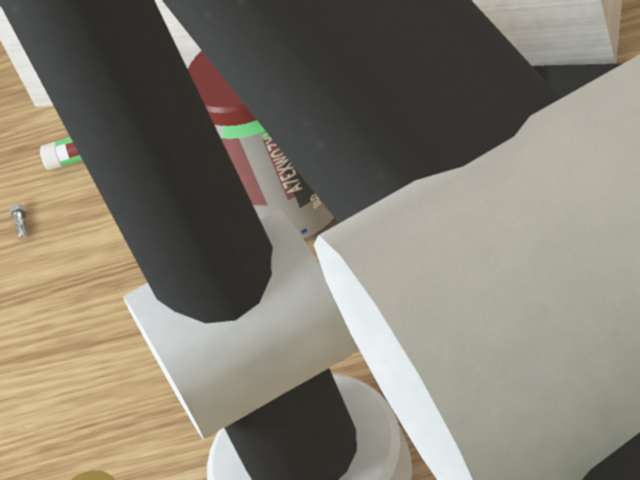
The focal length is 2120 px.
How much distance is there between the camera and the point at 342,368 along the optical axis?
117.7 cm

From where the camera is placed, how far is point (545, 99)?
49.5cm

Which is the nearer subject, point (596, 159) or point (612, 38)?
point (596, 159)

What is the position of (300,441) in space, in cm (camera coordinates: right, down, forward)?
(-1.0, 10.0, 105.1)

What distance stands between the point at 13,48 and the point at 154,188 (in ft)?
1.420

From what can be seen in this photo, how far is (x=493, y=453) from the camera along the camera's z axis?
17.82 inches

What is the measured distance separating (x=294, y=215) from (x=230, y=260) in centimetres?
25.5

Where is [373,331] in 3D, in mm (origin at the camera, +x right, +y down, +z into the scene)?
(12, 21, 479)

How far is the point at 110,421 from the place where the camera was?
3.924ft

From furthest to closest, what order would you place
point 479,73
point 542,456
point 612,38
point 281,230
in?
point 612,38
point 281,230
point 479,73
point 542,456

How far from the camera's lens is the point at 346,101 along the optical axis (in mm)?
498

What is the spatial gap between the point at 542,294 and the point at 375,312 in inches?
1.43

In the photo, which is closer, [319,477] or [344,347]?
[344,347]

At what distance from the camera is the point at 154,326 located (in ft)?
3.236

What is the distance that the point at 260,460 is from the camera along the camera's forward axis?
1062 mm

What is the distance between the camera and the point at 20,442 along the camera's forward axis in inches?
47.39

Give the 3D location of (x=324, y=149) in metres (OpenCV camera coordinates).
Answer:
(0.001, -0.021, 0.503)

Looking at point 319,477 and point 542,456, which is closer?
point 542,456

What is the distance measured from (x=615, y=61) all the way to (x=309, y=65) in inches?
30.99

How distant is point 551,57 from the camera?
4.178 ft

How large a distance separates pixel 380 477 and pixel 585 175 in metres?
0.636

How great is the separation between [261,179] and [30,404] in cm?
18.7

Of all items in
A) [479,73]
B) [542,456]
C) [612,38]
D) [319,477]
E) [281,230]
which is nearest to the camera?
[542,456]
